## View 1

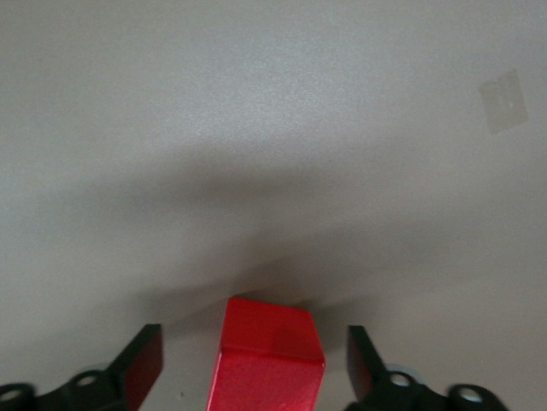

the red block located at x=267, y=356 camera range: 14.7 centimeters
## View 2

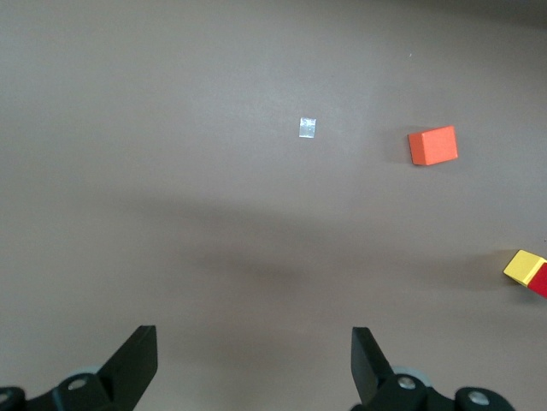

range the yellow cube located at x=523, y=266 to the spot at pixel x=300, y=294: 37.5 centimeters
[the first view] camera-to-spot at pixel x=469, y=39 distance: 17.7 centimeters
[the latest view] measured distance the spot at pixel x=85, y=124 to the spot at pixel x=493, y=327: 77.6 centimeters
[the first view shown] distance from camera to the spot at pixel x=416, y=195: 18.9 centimeters
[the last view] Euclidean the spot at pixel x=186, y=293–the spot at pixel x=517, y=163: 59.5 centimeters
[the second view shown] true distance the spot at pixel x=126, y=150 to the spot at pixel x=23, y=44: 21.0 centimeters
